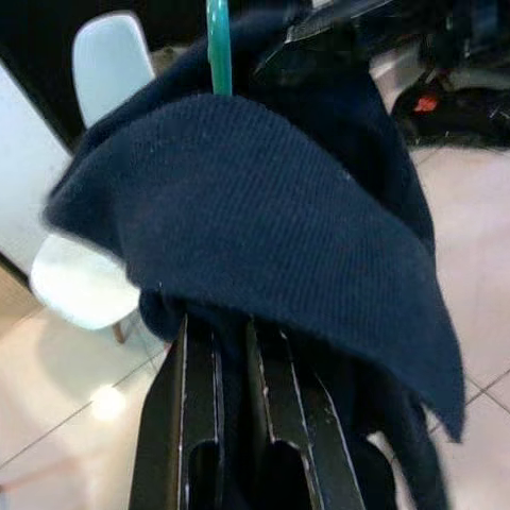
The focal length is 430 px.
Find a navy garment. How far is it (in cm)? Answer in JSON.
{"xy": [272, 204], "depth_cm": 8.0}
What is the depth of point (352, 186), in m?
0.085
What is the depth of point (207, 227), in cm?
8.2
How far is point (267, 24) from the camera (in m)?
0.111
